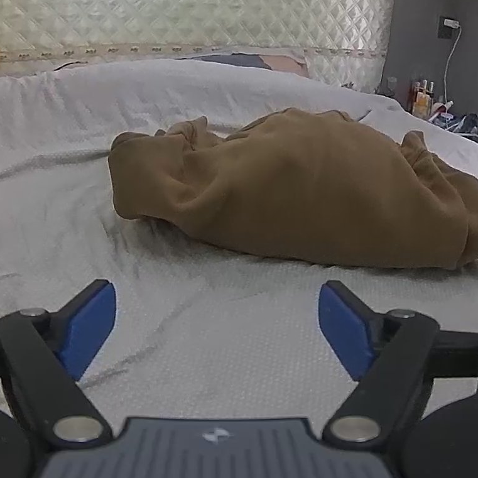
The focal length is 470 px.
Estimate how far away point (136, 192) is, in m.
0.546
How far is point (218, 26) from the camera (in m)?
1.277
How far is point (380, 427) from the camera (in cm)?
6.1
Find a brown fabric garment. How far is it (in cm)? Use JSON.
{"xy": [321, 190], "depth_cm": 54.5}
